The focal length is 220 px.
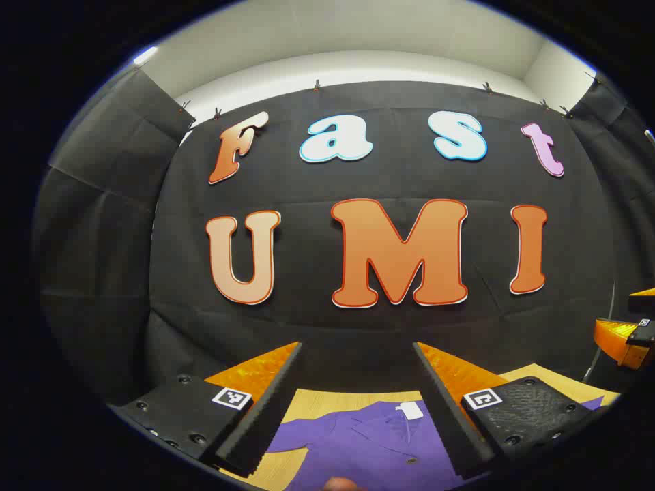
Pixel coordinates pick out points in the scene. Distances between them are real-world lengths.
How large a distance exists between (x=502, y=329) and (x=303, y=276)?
2.141ft

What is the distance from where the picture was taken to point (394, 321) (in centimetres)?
57.3

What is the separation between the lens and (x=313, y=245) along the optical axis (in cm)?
62.1

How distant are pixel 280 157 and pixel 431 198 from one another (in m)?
0.520

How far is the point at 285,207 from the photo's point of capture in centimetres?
65.3

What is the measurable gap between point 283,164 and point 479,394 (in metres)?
0.771

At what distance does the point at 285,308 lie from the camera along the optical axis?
2.095ft

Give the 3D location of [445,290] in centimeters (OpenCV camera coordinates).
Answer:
(31.8, 13.8, 51.7)

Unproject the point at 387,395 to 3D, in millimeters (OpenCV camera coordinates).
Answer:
(186, 584, 560)

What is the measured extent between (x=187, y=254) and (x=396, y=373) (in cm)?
91.4

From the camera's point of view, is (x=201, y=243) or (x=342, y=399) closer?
(x=342, y=399)

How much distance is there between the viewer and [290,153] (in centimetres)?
68.5

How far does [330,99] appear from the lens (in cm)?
67.8

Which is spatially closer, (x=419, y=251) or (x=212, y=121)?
(x=419, y=251)

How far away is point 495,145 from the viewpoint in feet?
1.602

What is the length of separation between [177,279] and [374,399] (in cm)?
89.3

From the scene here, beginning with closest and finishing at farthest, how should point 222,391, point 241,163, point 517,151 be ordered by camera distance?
1. point 222,391
2. point 517,151
3. point 241,163

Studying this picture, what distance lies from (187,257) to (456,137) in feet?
3.588

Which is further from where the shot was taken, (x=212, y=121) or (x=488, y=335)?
(x=212, y=121)

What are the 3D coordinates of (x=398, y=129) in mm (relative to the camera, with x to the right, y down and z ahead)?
(219, -439, 595)

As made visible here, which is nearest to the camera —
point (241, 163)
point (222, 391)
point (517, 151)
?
point (222, 391)

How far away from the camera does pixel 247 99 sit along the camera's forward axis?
0.864m

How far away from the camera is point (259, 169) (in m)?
0.711
